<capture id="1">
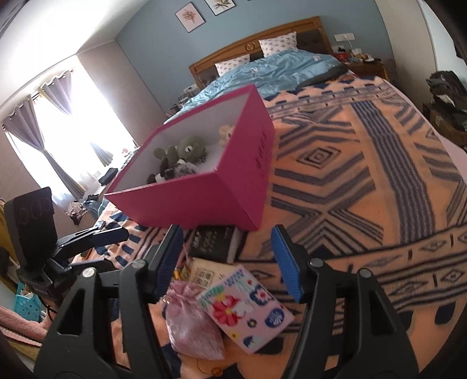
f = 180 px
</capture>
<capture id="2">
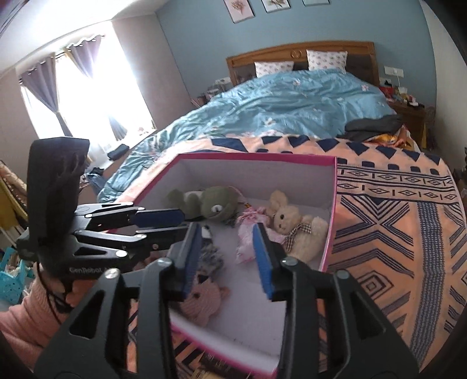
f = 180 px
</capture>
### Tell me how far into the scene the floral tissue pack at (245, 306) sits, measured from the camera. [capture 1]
12.1 centimetres or so.

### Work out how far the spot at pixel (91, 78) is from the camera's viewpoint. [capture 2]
Maybe 155.8 centimetres.

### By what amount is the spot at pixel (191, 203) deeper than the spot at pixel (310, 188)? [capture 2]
6.2 centimetres farther.

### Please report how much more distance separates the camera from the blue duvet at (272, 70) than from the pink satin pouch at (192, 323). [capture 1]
115.1 centimetres.

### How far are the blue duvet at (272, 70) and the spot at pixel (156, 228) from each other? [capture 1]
151.0 centimetres or so.

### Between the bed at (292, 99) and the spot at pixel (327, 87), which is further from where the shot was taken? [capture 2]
The spot at pixel (327, 87).

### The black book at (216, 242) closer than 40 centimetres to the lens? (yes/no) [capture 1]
Yes

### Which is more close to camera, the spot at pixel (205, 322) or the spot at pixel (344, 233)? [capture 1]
The spot at pixel (205, 322) is the nearer one.

